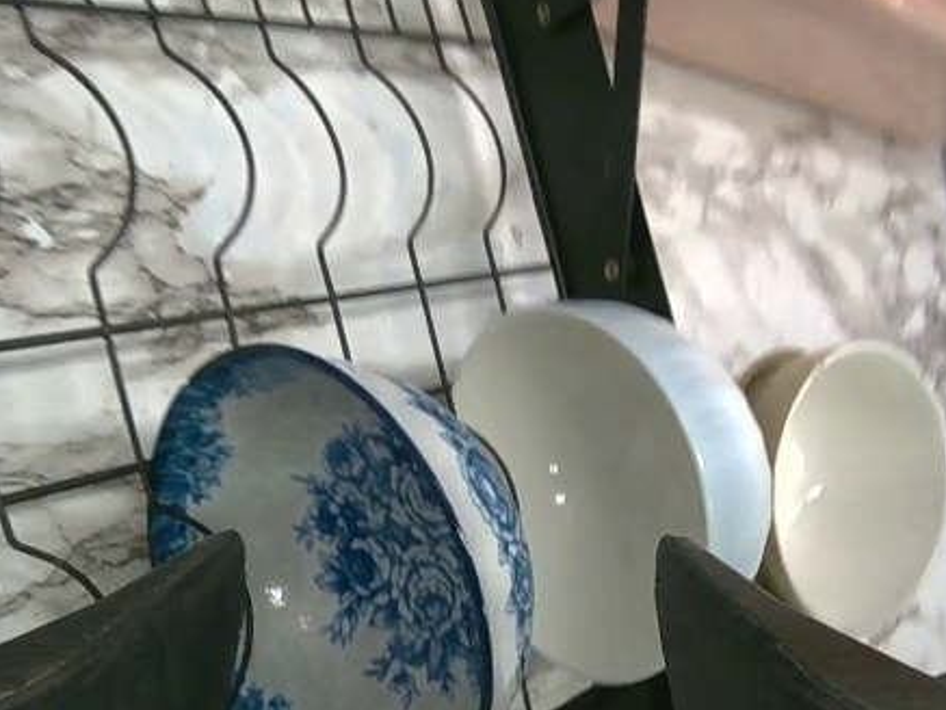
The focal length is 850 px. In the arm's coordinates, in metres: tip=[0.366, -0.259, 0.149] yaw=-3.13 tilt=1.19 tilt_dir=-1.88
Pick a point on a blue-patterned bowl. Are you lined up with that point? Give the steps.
Blue-patterned bowl: pixel (429, 659)
Going straight down, the gripper lands at: (181, 583)
Gap right in the image ≈ 0.032 m
Gap up in the image ≈ -0.020 m
Image right, in the arm's axes = (cos(yaw), sin(yaw)) = (cos(-3.13), sin(-3.13)) = (-1.000, -0.012)
Image up, in the arm's axes = (-sin(yaw), cos(yaw)) = (0.012, -1.000)
Move = gap right × image right + gap up × image up = 0.032 × (-1.000, -0.012) + (-0.020) × (0.012, -1.000) = (-0.032, 0.020) m
Target = tip + move = (0.366, -0.259) + (-0.032, 0.020) = (0.334, -0.239) m
Length of the move = √((-0.032)² + 0.020²) = 0.038 m
Lined up (within 0.02 m)? 0.038 ≥ 0.02, so no
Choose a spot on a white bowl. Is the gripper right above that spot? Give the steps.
White bowl: pixel (669, 442)
Going straight down, the gripper lands at: (181, 583)
Gap right in the image ≈ 0.084 m
Gap up in the image ≈ 0.034 m
Image right, in the arm's axes = (cos(yaw), sin(yaw)) = (cos(-3.13), sin(-3.13)) = (-1.000, -0.012)
Image up, in the arm's axes = (-sin(yaw), cos(yaw)) = (0.012, -1.000)
Move = gap right × image right + gap up × image up = 0.084 × (-1.000, -0.012) + 0.034 × (0.012, -1.000) = (-0.084, -0.035) m
Target = tip + move = (0.366, -0.259) + (-0.084, -0.035) = (0.282, -0.294) m
Length of the move = √((-0.084)² + (-0.035)²) = 0.091 m
Lined up (within 0.02 m)? 0.091 ≥ 0.02, so no
